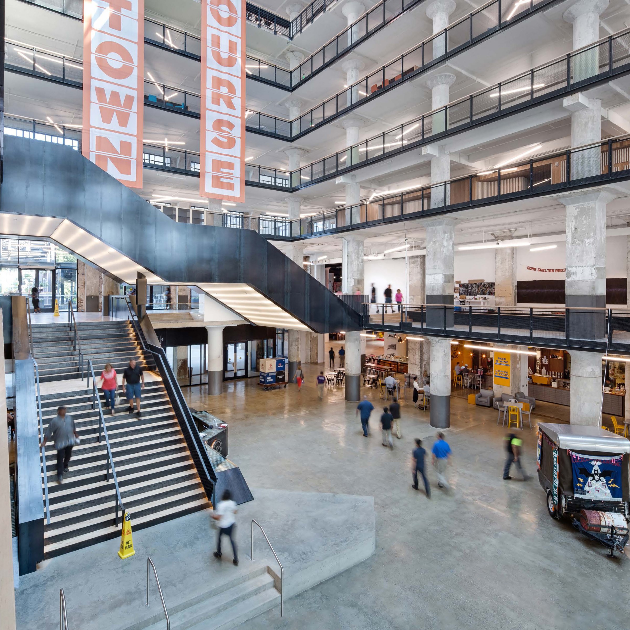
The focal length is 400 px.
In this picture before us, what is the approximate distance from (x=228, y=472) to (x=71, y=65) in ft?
58.8

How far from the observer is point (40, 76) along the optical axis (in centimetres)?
1515

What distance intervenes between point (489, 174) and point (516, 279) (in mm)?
7532

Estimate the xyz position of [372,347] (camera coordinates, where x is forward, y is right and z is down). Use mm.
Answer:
(38500, 5542, 3118)

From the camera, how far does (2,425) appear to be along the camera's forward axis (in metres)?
2.63

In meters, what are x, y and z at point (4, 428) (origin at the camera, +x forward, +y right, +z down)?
(2.73, -2.12, 0.77)

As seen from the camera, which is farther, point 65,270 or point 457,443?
point 65,270

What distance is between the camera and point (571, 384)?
11406mm

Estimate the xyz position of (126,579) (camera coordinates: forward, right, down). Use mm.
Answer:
(6457, -3038, 4262)

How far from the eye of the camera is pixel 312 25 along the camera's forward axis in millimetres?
19266

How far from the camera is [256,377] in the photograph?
84.6ft

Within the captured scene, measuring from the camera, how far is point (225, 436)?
12.0m

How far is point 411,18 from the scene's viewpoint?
1569 cm

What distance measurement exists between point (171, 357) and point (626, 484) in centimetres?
2166

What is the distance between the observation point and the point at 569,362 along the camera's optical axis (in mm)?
19094

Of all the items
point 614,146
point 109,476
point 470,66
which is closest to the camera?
point 109,476

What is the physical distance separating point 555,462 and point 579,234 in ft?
21.4

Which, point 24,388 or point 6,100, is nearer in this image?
point 24,388

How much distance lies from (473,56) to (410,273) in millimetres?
12923

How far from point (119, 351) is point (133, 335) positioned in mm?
1142

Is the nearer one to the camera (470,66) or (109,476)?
(109,476)

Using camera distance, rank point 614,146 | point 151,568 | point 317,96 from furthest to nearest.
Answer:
1. point 317,96
2. point 614,146
3. point 151,568

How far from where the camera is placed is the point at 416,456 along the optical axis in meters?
10.0
